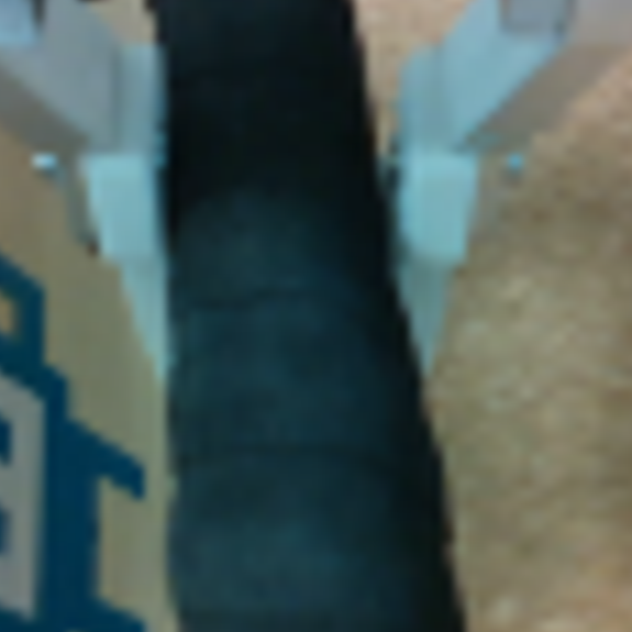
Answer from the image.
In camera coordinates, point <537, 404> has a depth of 0.283 meters.
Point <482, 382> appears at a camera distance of 0.293 meters.
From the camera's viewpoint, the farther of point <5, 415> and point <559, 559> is point <559, 559>.
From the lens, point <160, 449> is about 0.208 meters away.
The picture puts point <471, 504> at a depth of 0.280 meters.
